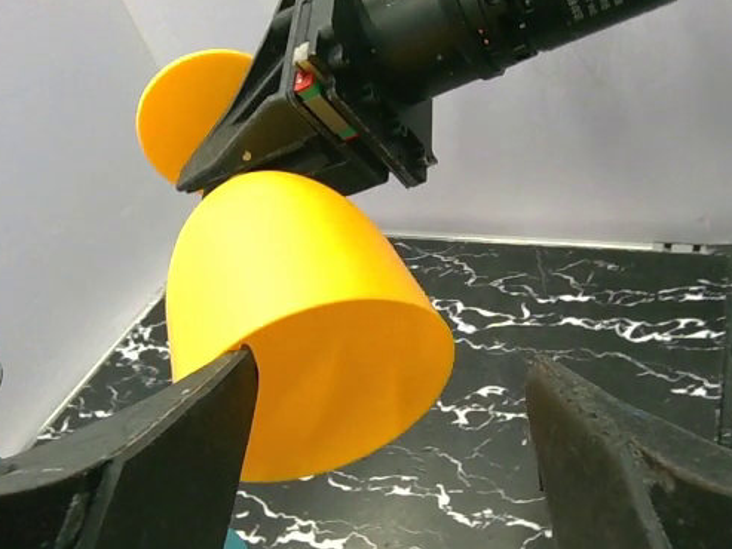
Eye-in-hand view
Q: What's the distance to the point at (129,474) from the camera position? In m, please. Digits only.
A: 0.083
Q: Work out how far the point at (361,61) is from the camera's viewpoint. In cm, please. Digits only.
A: 21.3
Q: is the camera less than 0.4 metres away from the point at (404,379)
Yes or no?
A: yes
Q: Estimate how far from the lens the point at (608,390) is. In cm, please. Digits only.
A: 50.7
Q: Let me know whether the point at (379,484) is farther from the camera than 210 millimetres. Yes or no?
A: yes
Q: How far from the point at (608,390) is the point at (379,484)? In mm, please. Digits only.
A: 221
